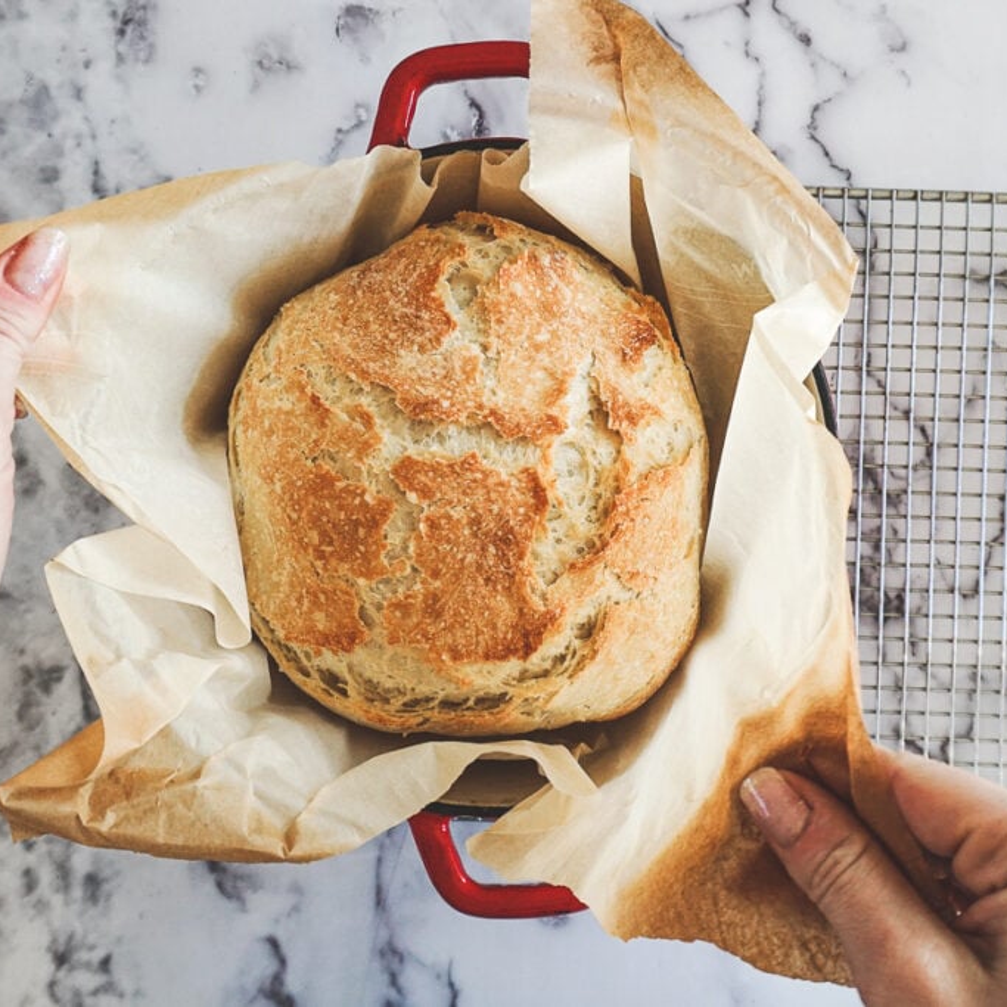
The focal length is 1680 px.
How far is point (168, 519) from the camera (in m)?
0.630
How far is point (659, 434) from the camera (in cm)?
62.7
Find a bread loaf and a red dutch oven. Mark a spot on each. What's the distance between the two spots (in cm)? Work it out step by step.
Bread loaf: at (471, 485), depth ≈ 60.8 cm
Red dutch oven: at (400, 133), depth ≈ 64.6 cm
Gap across the image ≈ 13.8 cm
Depth gap = 64.6 - 60.8 = 3.8 cm
Total distance = sqrt(gap across the image^2 + depth gap^2) = sqrt(13.8^2 + 3.8^2) = 14.3 cm
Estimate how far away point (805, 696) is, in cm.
60.7
